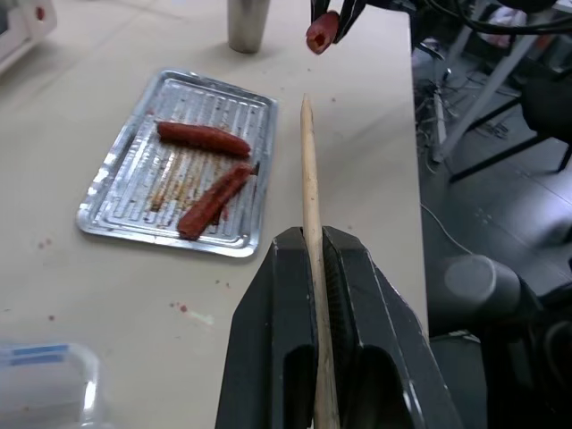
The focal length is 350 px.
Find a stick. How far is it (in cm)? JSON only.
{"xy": [326, 388], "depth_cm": 6.7}
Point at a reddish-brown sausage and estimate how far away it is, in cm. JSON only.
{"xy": [201, 136], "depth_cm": 32.3}
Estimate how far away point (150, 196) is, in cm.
28.5
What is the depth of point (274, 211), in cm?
30.0
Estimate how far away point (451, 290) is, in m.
0.416
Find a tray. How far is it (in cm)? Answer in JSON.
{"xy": [147, 182], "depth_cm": 29.4}
